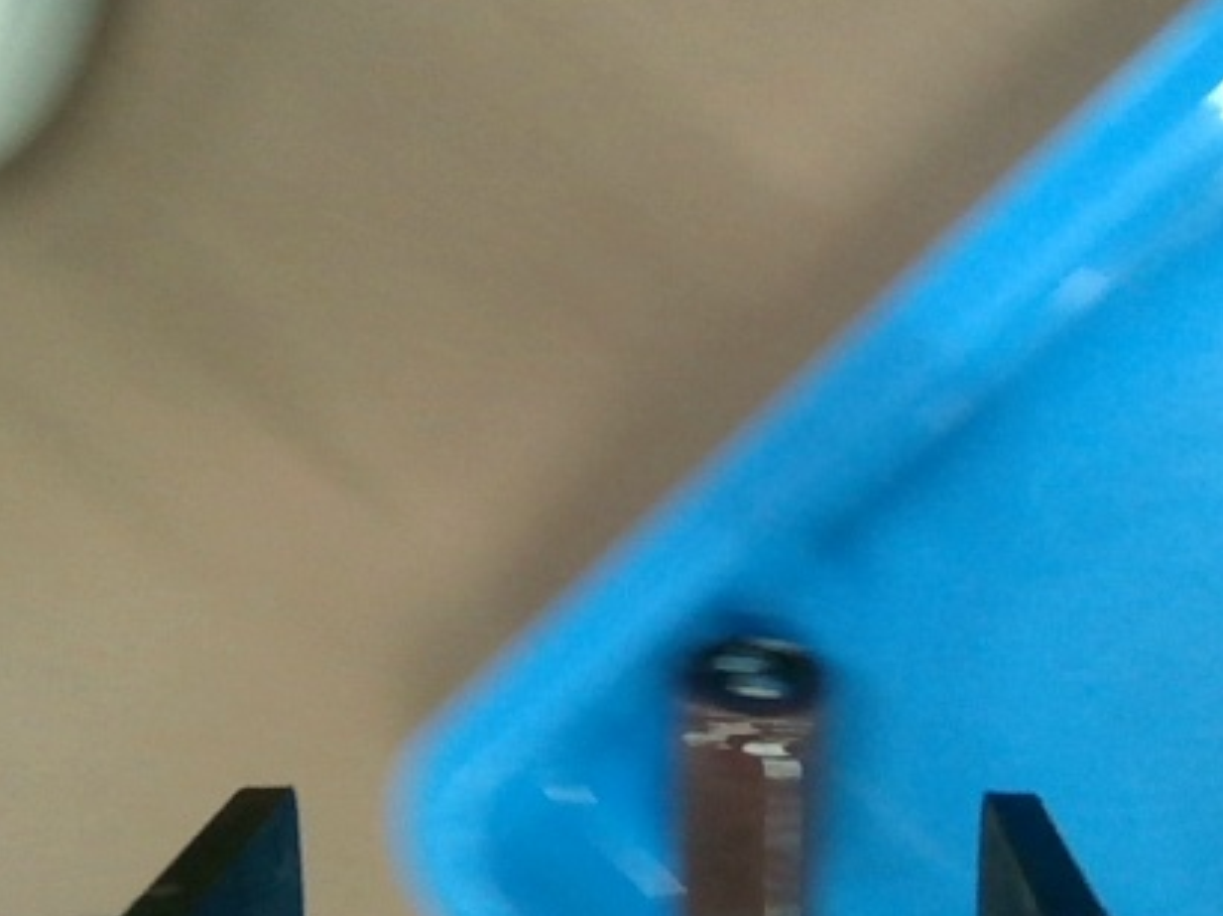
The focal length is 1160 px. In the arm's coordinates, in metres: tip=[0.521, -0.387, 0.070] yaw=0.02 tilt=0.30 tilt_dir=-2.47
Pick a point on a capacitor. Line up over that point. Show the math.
Capacitor: pixel (748, 810)
Where the gripper would land: (700, 730)
Gap right in the picture: about 0.009 m
Gap up in the picture: about -0.014 m
Picture right, in the arm's axes = (cos(yaw), sin(yaw)) = (cos(0.02), sin(0.02)) = (1.000, 0.020)
Picture up, in the arm's axes = (-sin(yaw), cos(yaw)) = (-0.020, 1.000)
Move = gap right * picture right + gap up * picture up = 0.009 * (1.000, 0.020) + (-0.014) * (-0.020, 1.000) = (0.009, -0.014) m
Goal = tip + move = (0.521, -0.387) + (0.009, -0.014) = (0.530, -0.401) m
Distance to move = sqrt(0.009^2 + (-0.014)^2) = 0.017 m
Lined up already (within 0.02 m)? 0.017 < 0.02, so yes
